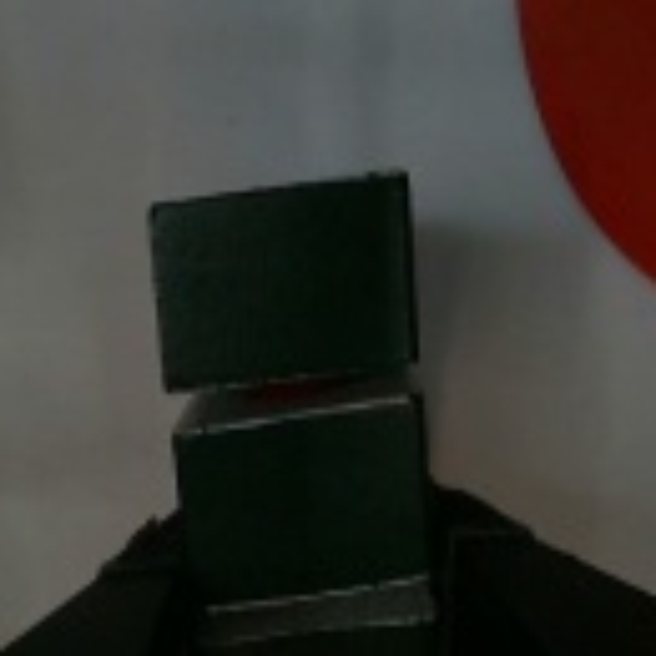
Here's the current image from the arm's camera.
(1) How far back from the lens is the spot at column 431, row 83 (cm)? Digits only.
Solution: 17.5
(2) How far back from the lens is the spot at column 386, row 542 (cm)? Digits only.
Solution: 10.9
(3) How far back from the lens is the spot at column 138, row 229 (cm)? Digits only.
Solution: 19.5
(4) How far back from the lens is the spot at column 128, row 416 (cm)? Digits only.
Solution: 20.6
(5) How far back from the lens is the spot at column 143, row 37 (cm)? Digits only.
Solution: 18.6
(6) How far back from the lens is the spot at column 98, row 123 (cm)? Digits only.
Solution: 19.3
